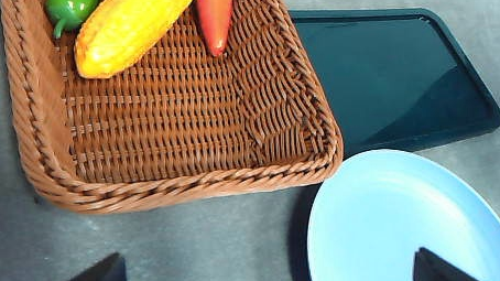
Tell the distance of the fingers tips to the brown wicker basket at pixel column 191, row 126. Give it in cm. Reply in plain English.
The brown wicker basket at pixel column 191, row 126 is located 26.0 centimeters from the end effector's fingertips.

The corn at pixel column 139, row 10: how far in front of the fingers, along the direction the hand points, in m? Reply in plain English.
Ignoring sideways offset, the corn at pixel column 139, row 10 is ahead of the fingertips along the gripper's pointing direction by 0.252 meters.

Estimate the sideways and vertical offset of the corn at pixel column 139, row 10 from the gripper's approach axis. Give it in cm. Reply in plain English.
To center the corn at pixel column 139, row 10 on the tool axis, the gripper moves 9.2 centimeters to the left and 3.6 centimeters up.

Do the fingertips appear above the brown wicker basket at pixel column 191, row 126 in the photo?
No.

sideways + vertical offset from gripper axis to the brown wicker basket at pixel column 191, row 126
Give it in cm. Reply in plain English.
In the gripper's frame, pointing the fingers straight at the brown wicker basket at pixel column 191, row 126 calls for a shift of 6.1 centimeters to the left and 4.7 centimeters down.

